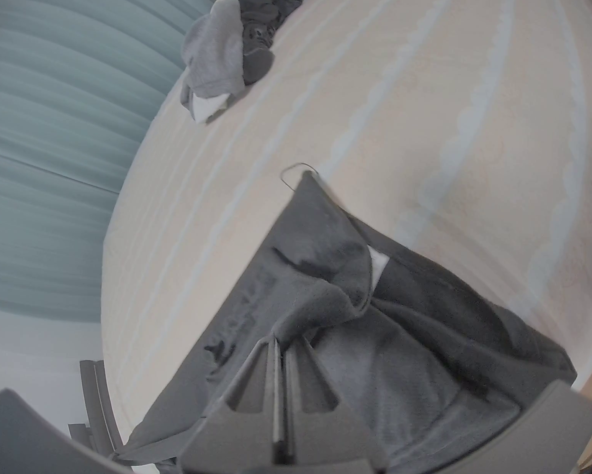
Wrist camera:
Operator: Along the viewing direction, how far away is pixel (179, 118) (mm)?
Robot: 450 millimeters
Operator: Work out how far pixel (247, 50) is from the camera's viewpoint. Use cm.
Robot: 21.5 centimeters
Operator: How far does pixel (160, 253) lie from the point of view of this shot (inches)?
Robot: 11.7 inches
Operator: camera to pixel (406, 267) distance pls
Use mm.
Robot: 105 millimeters
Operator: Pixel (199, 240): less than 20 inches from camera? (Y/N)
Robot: Y
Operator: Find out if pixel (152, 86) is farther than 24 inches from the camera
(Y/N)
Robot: Y
